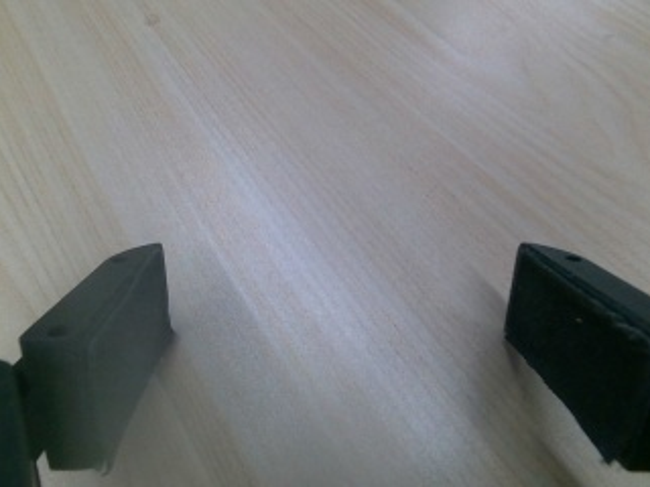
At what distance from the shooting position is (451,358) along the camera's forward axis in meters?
0.101

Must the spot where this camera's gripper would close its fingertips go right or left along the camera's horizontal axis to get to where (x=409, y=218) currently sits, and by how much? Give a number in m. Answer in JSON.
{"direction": "right", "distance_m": 0.020}

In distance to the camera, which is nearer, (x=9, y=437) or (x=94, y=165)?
(x=9, y=437)

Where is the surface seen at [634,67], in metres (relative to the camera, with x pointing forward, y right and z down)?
(0.151, 0.102, -0.058)

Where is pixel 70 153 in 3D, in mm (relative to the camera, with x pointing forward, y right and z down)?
(126, -76, -27)

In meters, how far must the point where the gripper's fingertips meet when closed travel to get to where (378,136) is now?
0.045

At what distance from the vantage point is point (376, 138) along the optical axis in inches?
5.21

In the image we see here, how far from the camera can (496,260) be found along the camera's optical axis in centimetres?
11.4

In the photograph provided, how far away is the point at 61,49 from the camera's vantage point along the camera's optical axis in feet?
0.487

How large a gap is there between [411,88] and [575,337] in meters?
0.098

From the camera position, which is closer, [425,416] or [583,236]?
[425,416]

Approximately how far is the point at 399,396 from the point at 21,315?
9.1cm

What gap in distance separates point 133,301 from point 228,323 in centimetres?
3.2

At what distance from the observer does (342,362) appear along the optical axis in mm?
100

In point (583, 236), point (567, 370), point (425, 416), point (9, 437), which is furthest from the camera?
point (583, 236)

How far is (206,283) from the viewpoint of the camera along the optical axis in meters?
0.108

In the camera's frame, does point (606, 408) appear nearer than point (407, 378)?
Yes

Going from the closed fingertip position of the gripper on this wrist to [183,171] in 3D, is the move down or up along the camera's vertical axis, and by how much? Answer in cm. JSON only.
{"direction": "up", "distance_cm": 2.7}

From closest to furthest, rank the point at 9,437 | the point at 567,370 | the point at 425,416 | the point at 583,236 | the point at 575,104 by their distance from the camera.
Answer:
1. the point at 9,437
2. the point at 567,370
3. the point at 425,416
4. the point at 583,236
5. the point at 575,104

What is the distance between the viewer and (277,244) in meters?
0.114

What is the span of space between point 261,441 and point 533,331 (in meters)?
0.058

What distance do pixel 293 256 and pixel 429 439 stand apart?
2.03 inches

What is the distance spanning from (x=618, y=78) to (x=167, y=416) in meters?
0.167

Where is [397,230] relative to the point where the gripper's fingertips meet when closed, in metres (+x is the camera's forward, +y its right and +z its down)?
(0.005, 0.017, -0.010)

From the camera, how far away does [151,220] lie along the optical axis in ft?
0.381

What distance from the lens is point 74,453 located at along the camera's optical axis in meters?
0.062

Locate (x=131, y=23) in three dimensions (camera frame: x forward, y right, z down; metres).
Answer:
(0.156, -0.071, -0.081)
